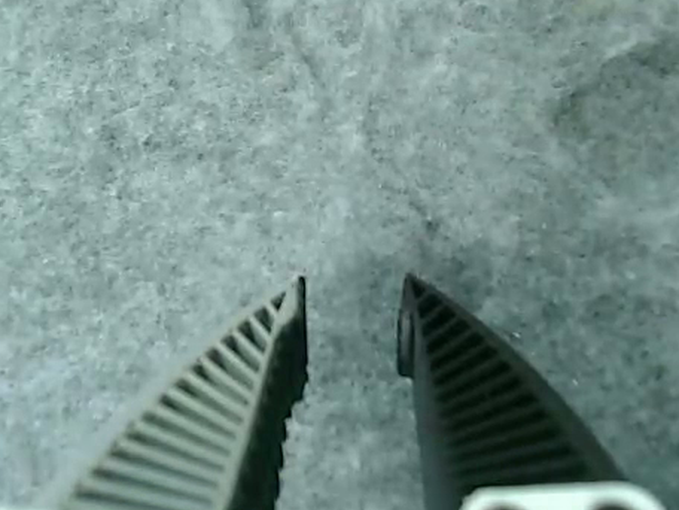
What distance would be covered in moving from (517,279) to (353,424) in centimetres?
4.5

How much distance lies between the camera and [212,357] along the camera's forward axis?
10.8 centimetres

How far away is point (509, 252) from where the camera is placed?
0.462ft

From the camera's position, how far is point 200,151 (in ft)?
0.504

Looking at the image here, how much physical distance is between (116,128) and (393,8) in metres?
0.070

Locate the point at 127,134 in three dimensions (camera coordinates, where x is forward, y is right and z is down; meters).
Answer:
(0.157, -0.049, -0.028)

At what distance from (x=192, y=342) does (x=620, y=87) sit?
10.8cm

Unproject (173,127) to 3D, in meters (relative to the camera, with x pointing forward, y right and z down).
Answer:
(0.156, -0.038, -0.029)

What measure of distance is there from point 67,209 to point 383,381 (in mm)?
81

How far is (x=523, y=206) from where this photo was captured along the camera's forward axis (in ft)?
0.466

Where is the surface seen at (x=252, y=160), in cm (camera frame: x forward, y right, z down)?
(15.2, -2.0, -2.1)

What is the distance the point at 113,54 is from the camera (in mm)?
161

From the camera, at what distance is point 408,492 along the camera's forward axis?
0.136 meters

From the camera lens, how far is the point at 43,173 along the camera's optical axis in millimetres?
158

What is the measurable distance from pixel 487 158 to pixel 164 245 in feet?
0.242

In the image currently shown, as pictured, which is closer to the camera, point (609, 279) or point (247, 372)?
point (247, 372)

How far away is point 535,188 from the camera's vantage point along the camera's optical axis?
14.2 centimetres

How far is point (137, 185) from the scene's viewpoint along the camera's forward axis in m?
0.155

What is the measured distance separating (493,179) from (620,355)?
0.045 meters

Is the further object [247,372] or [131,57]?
[131,57]
